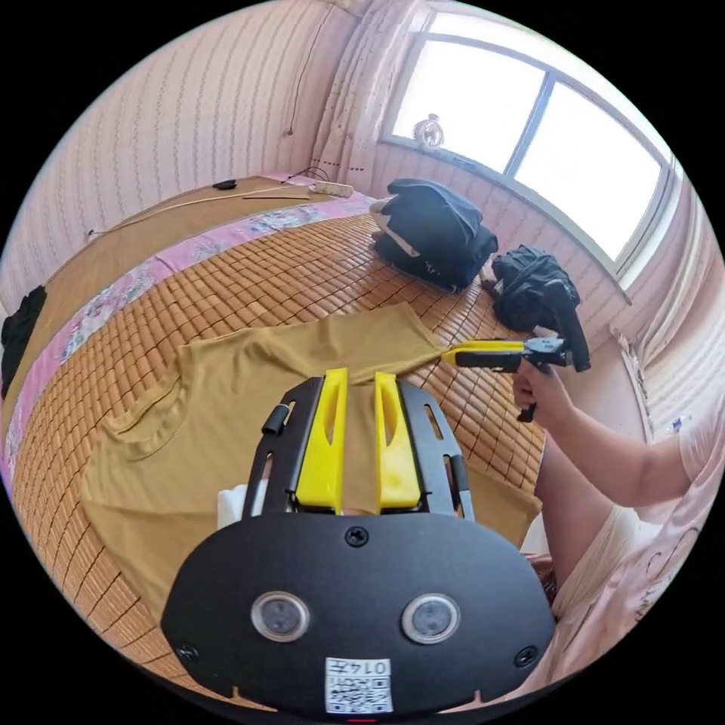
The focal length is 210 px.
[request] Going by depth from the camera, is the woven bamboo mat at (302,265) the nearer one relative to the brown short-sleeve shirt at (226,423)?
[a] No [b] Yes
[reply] a
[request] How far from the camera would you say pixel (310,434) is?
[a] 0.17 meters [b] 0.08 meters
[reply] b
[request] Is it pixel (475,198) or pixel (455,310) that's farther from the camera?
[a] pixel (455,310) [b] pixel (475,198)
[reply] b
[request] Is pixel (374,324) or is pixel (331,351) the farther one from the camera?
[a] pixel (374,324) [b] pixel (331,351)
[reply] a
